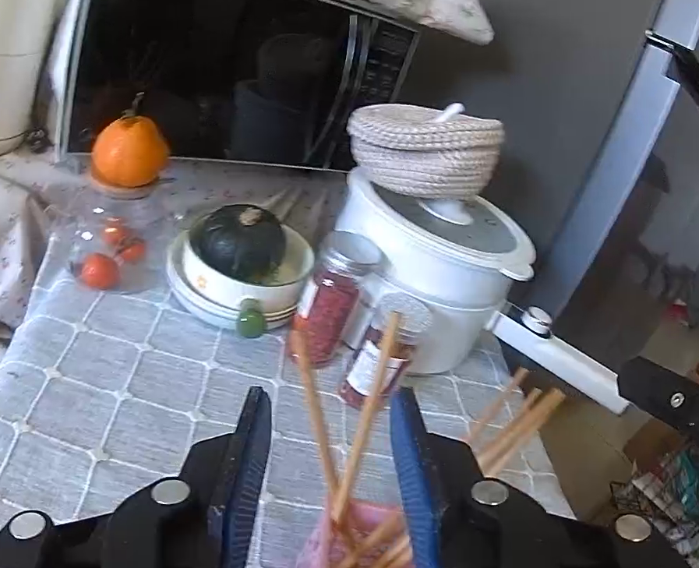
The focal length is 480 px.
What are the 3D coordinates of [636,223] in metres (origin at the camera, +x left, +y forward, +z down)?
(-0.440, 0.639, -0.093)

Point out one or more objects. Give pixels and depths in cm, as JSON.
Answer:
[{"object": "woven basket", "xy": [425, 149], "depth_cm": 47.1}, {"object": "dark squash", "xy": [245, 241], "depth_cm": 50.9}]

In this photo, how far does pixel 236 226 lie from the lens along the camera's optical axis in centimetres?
51.3

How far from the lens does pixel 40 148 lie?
533 mm

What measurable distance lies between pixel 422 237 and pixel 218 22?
34.1 centimetres

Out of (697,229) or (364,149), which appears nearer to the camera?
(364,149)

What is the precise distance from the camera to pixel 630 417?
123.6 centimetres

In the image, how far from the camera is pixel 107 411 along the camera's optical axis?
377 millimetres

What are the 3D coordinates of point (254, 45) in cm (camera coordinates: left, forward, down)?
(11.4, 52.7, -29.1)

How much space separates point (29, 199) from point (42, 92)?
0.158 m

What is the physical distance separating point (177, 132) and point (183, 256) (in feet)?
0.533

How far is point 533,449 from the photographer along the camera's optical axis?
52.1 cm

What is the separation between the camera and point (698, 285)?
209.4 centimetres

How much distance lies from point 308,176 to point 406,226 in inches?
11.52

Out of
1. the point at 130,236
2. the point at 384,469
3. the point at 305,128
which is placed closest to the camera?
the point at 384,469

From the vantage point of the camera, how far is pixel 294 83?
588mm

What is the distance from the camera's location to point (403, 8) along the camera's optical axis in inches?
22.11

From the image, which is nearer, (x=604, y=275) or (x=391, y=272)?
(x=391, y=272)
